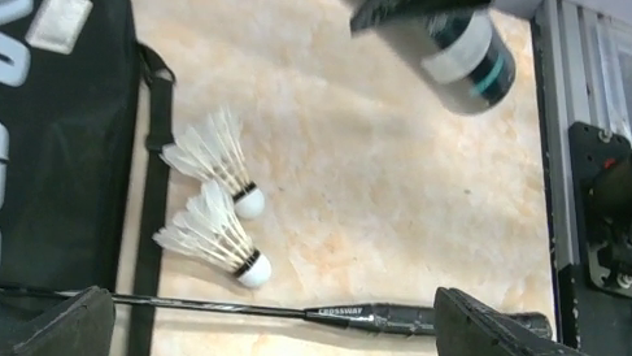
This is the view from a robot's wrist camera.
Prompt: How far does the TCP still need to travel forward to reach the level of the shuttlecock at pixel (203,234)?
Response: 0.171 m

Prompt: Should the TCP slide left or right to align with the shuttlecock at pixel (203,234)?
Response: Left

